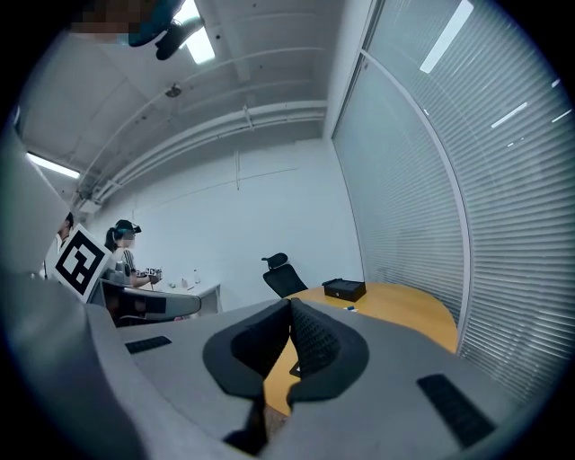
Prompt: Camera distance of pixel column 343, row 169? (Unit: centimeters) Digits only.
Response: 164.7

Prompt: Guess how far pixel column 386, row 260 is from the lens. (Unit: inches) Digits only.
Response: 41.0

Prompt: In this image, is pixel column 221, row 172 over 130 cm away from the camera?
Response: yes

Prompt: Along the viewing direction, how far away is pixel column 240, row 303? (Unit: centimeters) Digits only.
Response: 171.9

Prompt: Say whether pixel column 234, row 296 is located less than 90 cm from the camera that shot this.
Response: no

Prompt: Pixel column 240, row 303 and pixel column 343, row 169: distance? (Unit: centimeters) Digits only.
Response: 231.5

